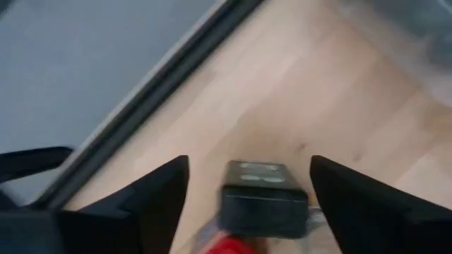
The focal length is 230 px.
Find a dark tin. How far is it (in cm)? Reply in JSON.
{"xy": [265, 197], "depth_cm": 13.5}
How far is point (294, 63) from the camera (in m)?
0.209
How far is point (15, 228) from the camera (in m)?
0.035
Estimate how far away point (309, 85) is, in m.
0.209
